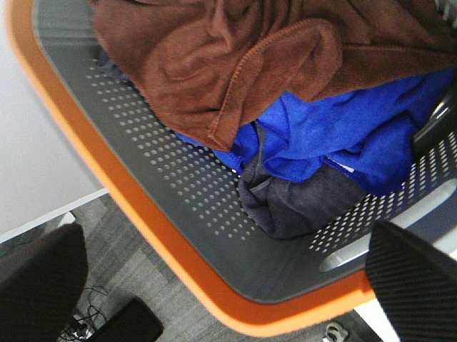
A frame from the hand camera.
**The gripper should point straight at the towel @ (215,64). How far must it move in each in-plane direction?**
0.8 centimeters to the left and 3.4 centimeters up

**With respect to the gripper, is the blue cloth @ (343,136) located on the left or on the right?**
right

**How far forward, along the gripper's axis, is the blue cloth @ (343,136) from the tips of the jaws?**
18.7 centimeters

**In which direction and by how much should the end effector translate sideways to align with the dark grey cloth @ (300,203)?**
7.6 centimeters to the right

**If the end effector travels 57 centimeters straight along where it's pointed, does it stop short of the towel?**
nope

